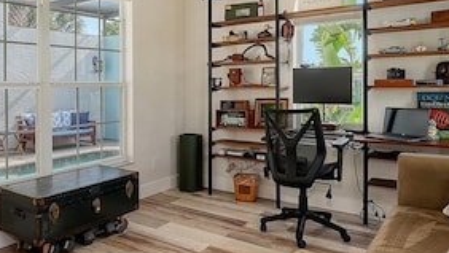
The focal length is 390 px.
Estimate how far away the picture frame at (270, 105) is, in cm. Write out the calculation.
Edges: (253, 107), (288, 107)
Actual span ≈ 37.1 cm
Span in the image = 288 - 253 = 35 px
Depth = focal length × actual span / span in the image = 390 × 37.1 / 35 = 413.4 cm
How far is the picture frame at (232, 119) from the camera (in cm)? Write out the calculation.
Edges: (216, 118), (248, 119)
Actual span ≈ 36.1 cm
Span in the image = √((248 - 216)² + (119 - 118)²) = 32 px
Depth = focal length × actual span / span in the image = 390 × 36.1 / 32 = 440.0 cm
